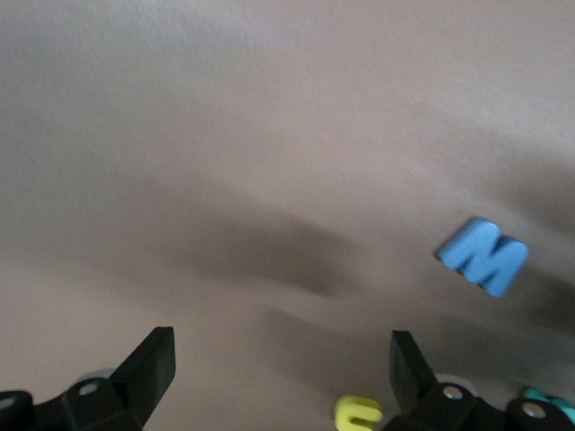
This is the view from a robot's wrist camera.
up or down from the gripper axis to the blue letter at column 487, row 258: up
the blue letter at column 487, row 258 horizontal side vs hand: right
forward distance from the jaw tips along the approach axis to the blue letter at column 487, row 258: 1.0 inches
